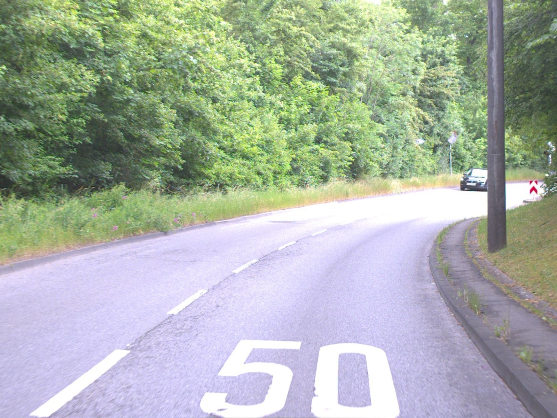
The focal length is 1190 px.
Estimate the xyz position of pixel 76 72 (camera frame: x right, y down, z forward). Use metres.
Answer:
(-4.30, -2.88, 25.34)

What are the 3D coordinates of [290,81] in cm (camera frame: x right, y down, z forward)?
(55, -568, 5337)

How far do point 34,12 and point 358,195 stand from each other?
1447 inches

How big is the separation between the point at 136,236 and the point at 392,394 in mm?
17949

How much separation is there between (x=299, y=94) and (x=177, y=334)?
42405 mm

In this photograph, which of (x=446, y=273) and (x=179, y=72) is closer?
(x=446, y=273)

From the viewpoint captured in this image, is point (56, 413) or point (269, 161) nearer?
point (56, 413)

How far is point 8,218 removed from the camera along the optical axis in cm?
2160

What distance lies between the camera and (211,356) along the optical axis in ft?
35.7

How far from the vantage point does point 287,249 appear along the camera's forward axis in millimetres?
27116

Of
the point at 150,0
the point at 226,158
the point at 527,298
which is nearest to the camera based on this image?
the point at 527,298

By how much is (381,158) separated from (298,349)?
50.3 meters

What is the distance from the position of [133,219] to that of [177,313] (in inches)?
504

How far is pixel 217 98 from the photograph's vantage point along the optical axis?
36824 mm

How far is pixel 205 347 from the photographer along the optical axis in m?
11.6

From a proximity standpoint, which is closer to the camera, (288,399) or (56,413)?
(56,413)

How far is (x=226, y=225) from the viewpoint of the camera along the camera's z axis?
1395 inches

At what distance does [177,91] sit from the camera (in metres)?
35.9

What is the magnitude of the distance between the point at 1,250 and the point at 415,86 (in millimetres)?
54290

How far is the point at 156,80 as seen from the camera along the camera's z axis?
3090 centimetres

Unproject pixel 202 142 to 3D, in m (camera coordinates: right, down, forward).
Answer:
(-2.51, -2.17, 39.48)

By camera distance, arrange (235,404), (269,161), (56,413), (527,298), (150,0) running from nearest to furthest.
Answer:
(56,413)
(235,404)
(527,298)
(150,0)
(269,161)

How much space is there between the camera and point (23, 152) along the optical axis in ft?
79.3
